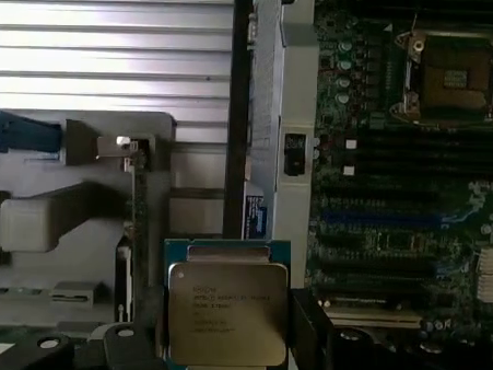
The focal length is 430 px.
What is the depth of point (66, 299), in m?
0.353
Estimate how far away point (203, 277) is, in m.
0.141
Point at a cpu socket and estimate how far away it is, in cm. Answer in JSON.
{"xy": [458, 71], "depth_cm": 34.4}
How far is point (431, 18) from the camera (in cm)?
34.4
